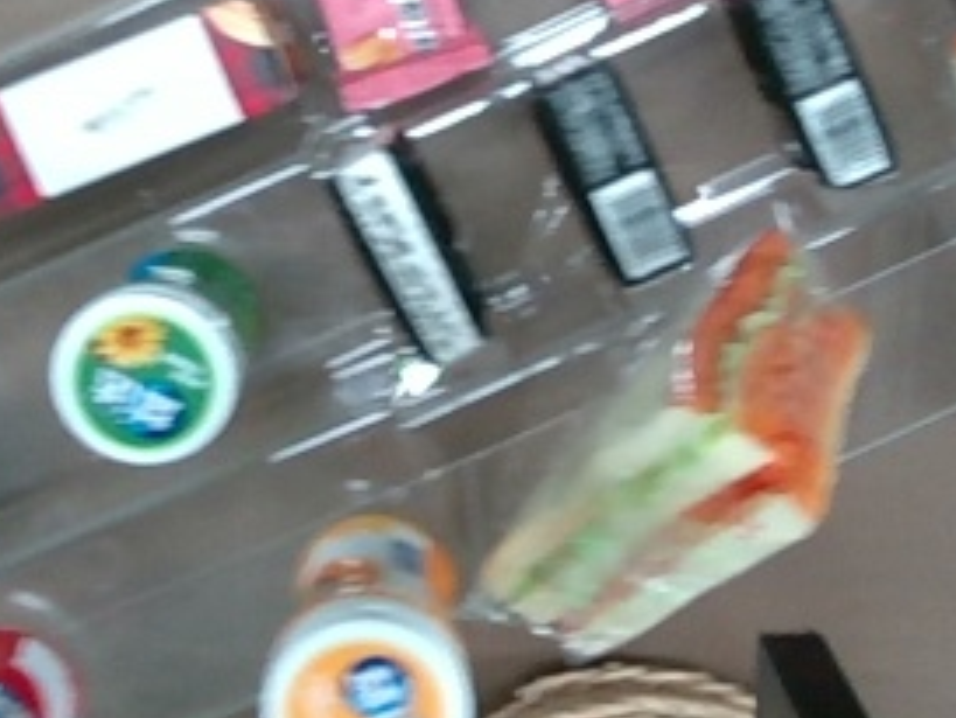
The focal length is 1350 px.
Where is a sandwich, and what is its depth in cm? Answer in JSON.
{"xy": [705, 467], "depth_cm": 33.7}
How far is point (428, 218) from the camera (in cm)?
43.7
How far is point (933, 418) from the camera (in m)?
0.597
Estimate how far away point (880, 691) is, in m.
0.615
